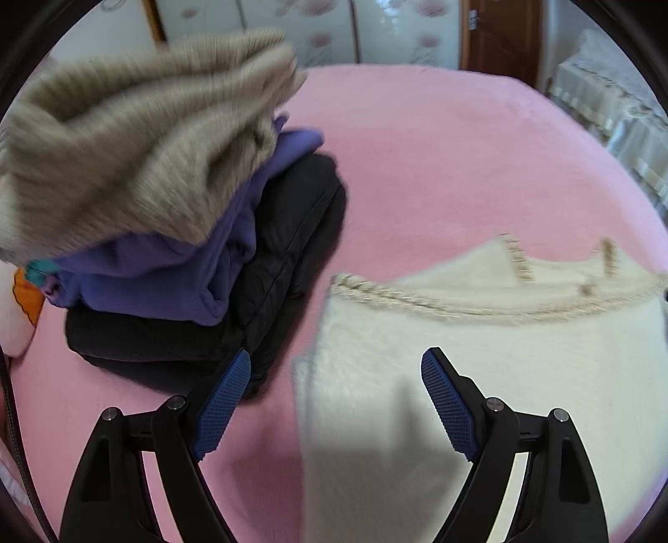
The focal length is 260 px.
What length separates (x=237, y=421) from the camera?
0.601ft

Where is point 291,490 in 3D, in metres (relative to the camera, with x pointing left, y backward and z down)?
(0.032, -0.148, 0.161)

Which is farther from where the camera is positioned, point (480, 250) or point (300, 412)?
point (480, 250)

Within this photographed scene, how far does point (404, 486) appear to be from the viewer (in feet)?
0.449

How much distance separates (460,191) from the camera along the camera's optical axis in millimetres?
296

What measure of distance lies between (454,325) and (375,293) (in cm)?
7.4

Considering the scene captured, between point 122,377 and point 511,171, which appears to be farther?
point 511,171

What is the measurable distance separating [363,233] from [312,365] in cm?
15.6

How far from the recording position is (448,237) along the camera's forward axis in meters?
0.255

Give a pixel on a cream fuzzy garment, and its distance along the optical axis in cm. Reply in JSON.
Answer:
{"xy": [493, 359], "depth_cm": 17.8}

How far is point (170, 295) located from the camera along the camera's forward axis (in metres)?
0.122

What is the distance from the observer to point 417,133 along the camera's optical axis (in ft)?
1.298

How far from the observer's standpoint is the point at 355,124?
443 millimetres

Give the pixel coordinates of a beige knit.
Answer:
[147, 137]

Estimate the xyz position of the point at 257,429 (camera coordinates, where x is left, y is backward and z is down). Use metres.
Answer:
(0.062, -0.178, 0.121)

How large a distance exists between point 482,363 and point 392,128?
431mm

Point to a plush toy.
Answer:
(17, 308)

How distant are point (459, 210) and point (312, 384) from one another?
0.256 meters

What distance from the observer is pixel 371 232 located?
28.0 cm

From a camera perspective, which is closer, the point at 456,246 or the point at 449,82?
the point at 456,246
